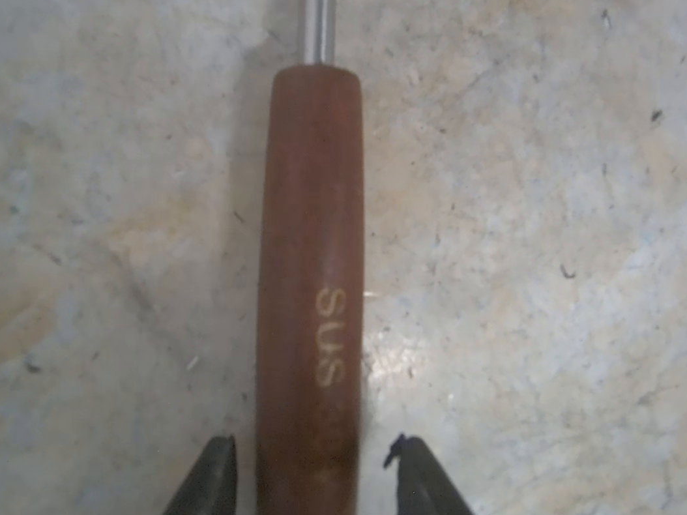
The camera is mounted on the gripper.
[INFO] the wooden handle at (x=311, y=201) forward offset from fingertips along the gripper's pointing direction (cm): 1.1
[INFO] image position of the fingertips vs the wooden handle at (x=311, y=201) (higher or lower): lower
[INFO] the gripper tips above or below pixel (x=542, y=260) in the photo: below
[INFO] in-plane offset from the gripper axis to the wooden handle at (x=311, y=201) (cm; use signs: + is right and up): 0.2, 5.1
